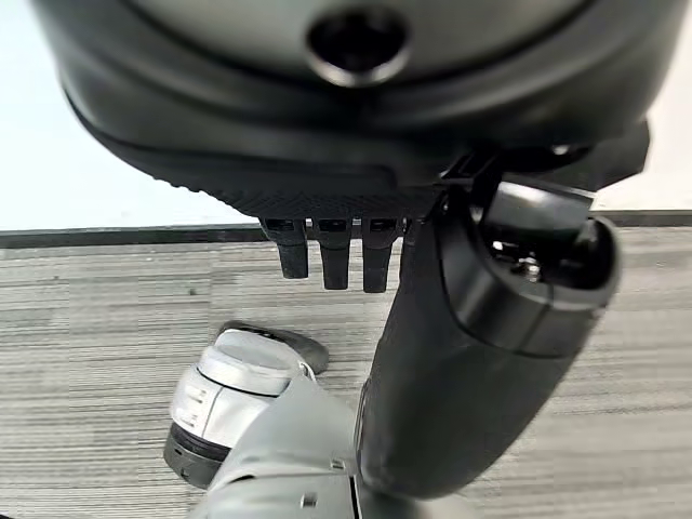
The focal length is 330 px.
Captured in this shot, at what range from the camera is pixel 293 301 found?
542 mm

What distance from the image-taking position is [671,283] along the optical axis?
0.569 m

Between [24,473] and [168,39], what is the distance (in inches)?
29.33

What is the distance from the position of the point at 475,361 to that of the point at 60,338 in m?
0.693

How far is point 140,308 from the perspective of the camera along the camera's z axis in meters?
0.537

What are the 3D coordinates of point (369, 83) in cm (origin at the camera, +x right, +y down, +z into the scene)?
(0.1, -2.6, 4.6)

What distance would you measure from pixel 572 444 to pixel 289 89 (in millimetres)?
658

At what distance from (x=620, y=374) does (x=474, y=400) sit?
0.639 meters

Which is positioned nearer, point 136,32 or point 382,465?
point 136,32

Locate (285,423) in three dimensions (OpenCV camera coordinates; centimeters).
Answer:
(-5.1, 10.3, 22.2)

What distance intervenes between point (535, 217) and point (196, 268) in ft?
1.926

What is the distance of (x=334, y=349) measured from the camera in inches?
20.92

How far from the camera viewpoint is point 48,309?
53.4cm

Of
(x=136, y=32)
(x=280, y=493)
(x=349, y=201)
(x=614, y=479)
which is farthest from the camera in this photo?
(x=614, y=479)

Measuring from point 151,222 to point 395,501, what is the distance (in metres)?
0.596

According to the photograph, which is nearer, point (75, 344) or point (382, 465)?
point (382, 465)

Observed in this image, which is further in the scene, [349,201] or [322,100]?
[349,201]

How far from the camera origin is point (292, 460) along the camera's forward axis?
0.181 meters

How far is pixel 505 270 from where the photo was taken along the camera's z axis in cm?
5.5

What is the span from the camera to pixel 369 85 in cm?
4.6

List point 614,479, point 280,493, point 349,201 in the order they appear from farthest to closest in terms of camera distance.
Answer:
point 614,479 → point 280,493 → point 349,201

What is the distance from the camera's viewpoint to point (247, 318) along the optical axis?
0.537 m

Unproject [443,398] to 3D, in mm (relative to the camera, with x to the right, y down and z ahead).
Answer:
(18, 27, 70)
